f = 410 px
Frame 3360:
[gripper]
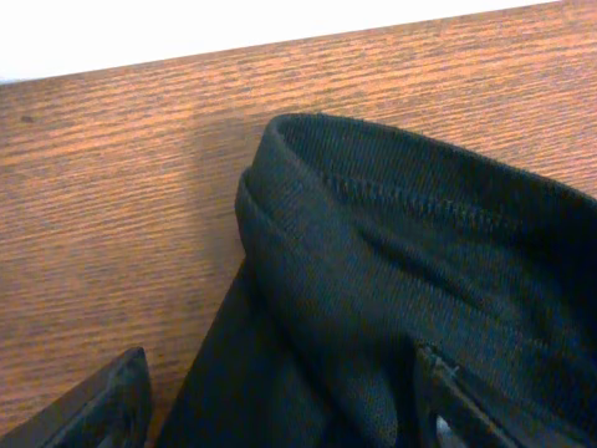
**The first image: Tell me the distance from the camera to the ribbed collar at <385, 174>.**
0.111 m

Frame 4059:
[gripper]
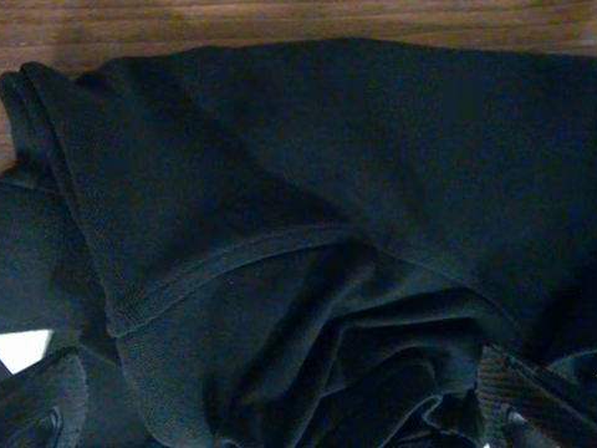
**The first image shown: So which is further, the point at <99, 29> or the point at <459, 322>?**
the point at <99, 29>

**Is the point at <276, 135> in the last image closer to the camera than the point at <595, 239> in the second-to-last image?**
no

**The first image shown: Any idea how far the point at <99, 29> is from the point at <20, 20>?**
0.022 m

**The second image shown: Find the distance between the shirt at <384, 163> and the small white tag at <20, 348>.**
0.162 m

